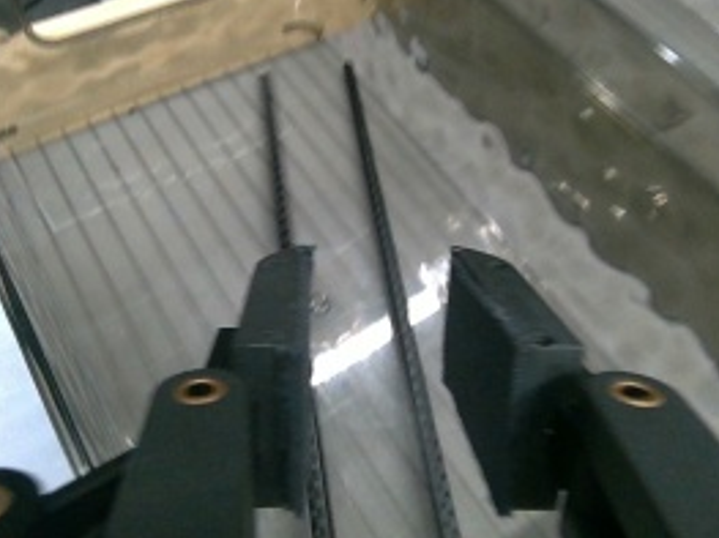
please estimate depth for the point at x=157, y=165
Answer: 0.225 m
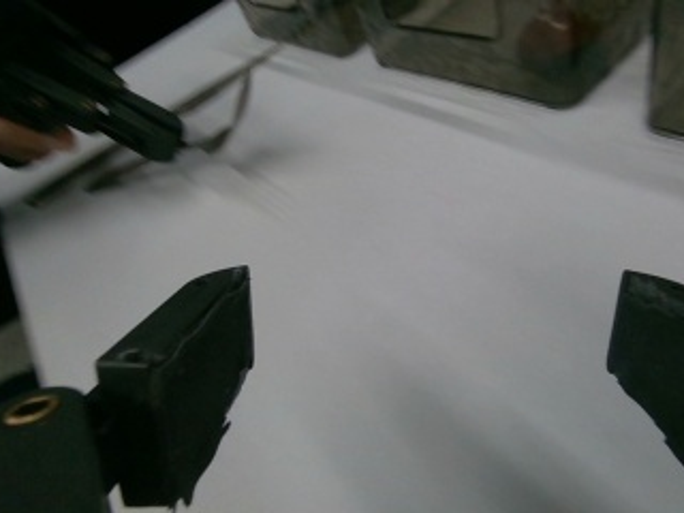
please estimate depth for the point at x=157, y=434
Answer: 0.063 m
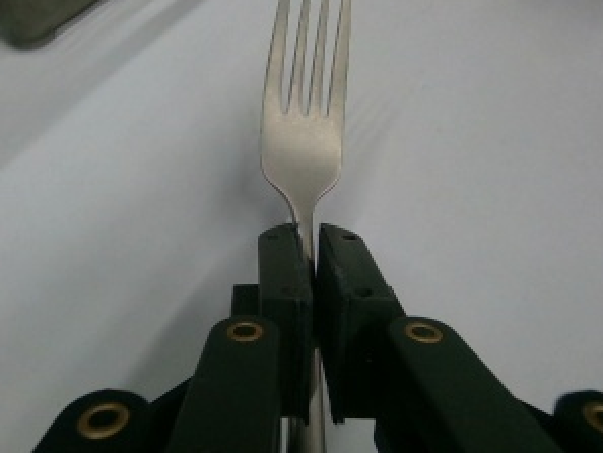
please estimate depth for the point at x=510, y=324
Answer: 0.137 m
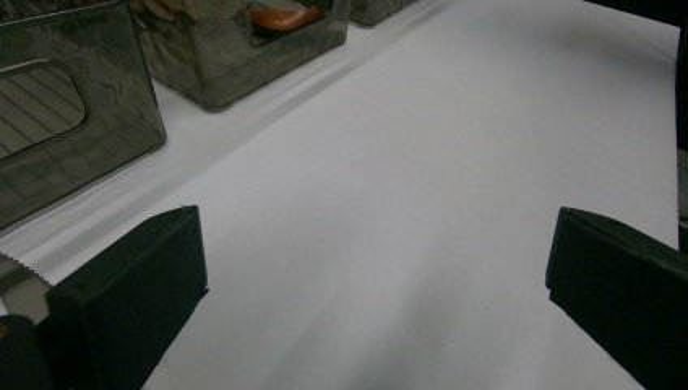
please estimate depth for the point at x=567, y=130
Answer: 0.256 m
